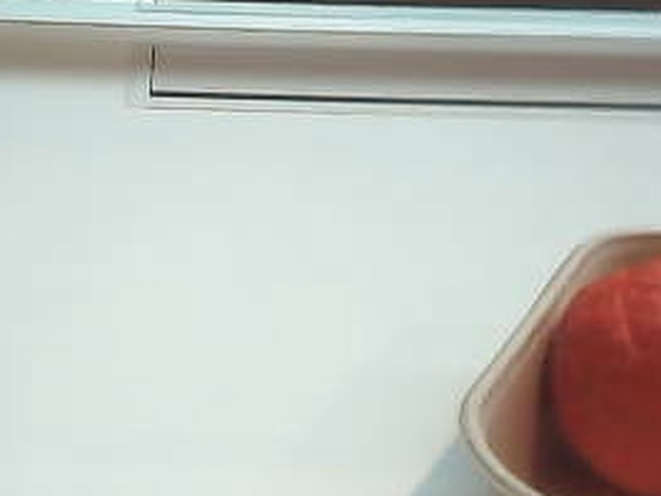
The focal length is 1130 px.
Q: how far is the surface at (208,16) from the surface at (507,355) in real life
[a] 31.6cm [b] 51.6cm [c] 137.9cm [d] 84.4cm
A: b
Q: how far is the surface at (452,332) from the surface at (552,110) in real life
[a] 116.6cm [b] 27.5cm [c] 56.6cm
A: b
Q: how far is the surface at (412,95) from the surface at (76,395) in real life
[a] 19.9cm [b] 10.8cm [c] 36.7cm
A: c
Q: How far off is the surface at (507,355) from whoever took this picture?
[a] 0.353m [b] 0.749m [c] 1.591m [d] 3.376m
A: a
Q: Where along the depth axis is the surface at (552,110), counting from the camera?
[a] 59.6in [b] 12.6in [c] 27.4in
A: c
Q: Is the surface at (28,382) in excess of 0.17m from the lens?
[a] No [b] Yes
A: b
